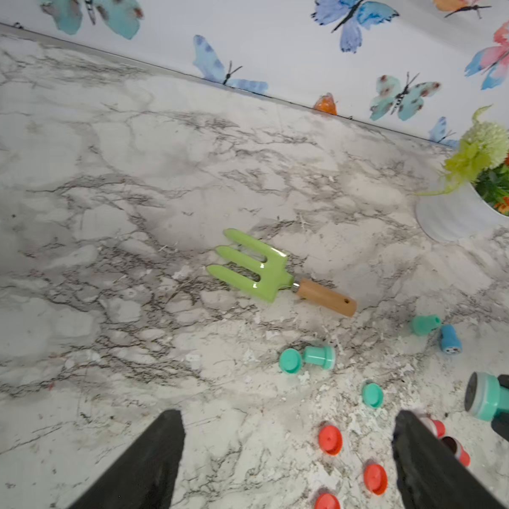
A card covers exactly one half of the image, left or right. Which half must it be if the teal cap located at <372, 391> is showing?

Left.

When the red cap located at <375, 478> is dragged toward the photo's centre, which side of it leads, right or left?

Left.

